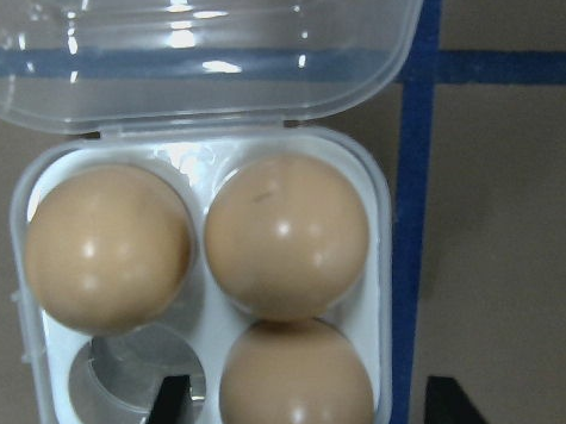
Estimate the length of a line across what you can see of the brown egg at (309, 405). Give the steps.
True size ~ 3.9 cm
Edge pixels: (221, 410), (372, 402)
Size in the image = sqrt((372 - 221)**2 + (410 - 402)**2) = 151 px
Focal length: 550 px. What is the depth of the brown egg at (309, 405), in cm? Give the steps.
Depth = focal length * true size / size in the image = 550 * 3.9 / 151 = 14.2 cm
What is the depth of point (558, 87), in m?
0.173
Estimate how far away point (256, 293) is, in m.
0.126
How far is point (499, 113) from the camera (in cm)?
17.5
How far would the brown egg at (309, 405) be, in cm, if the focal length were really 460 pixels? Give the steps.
Depth = focal length * true size / size in the image = 460 * 3.9 / 151 = 11.9 cm
